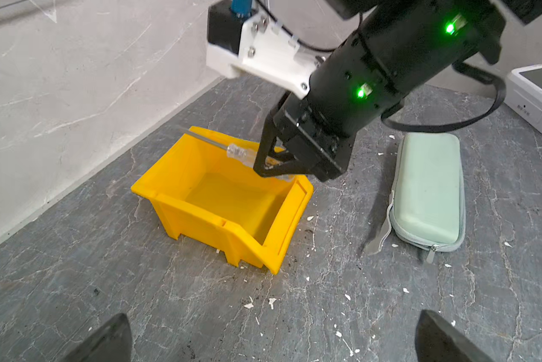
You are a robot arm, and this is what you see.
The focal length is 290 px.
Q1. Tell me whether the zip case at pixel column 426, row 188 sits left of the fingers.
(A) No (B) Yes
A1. (A)

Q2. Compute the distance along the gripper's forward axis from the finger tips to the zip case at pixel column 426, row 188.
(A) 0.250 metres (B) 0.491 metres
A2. (A)

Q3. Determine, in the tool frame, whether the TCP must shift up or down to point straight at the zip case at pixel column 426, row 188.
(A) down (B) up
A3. (A)

